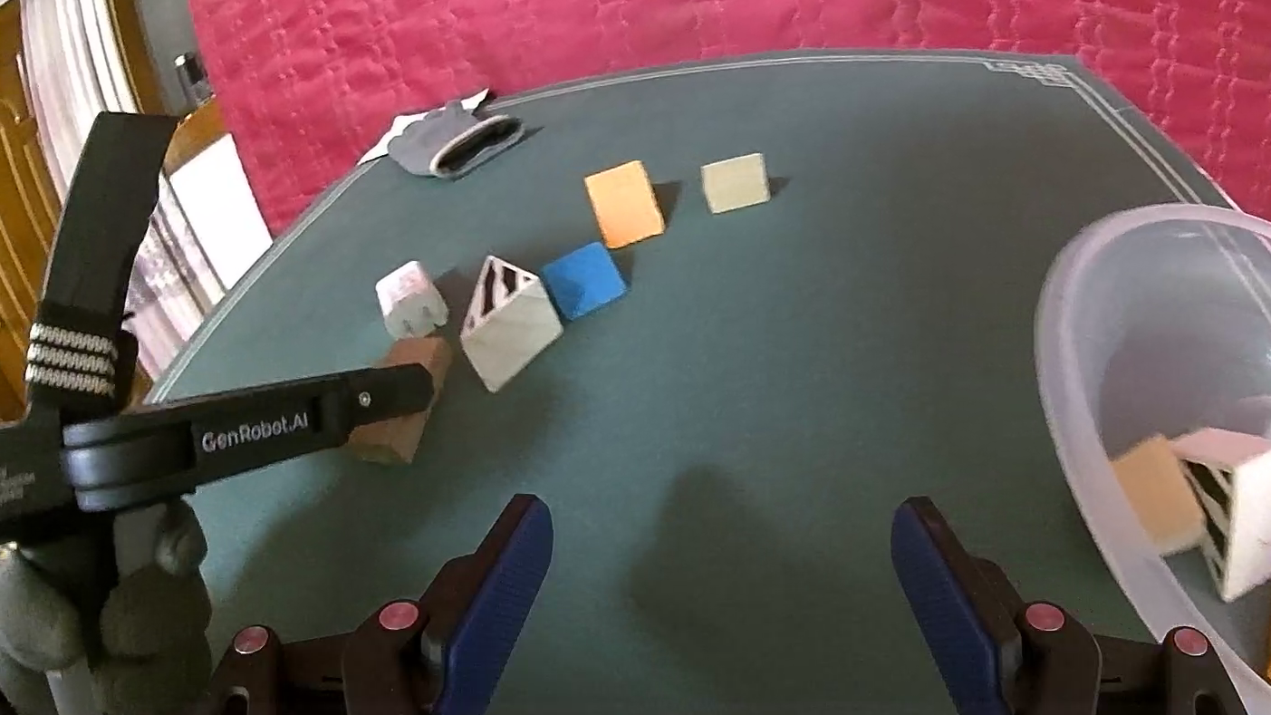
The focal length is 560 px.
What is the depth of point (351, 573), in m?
0.16
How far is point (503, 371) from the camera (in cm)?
21.1
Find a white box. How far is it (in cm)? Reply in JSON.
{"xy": [513, 322], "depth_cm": 20.7}
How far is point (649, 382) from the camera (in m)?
0.20
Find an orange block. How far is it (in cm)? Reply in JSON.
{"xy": [623, 198], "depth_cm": 27.1}
